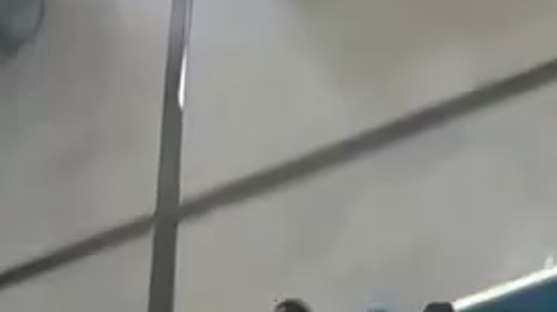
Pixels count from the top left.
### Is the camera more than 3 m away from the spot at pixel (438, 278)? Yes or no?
No.

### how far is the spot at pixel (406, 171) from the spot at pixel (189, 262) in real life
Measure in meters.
0.60 m.

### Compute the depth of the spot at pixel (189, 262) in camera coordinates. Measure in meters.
1.73 m.

